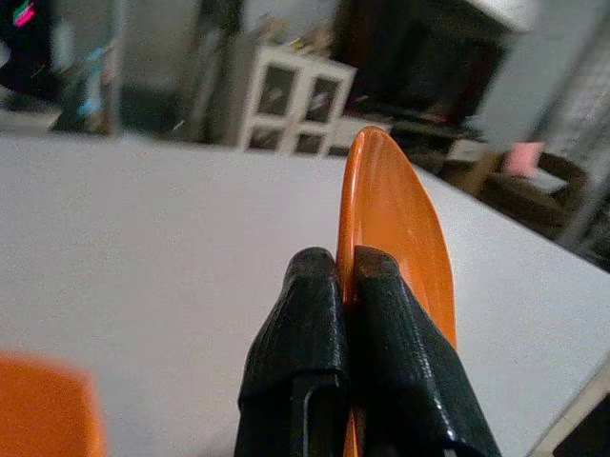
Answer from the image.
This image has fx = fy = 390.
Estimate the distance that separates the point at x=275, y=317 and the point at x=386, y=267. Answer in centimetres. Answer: 2.7 centimetres
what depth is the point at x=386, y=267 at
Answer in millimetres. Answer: 82 millimetres
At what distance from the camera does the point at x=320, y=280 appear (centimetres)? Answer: 7.6 centimetres
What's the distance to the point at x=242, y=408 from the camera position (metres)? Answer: 0.063 metres
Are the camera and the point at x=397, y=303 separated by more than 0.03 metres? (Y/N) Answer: Y
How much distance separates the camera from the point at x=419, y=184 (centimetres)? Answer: 21.8 centimetres
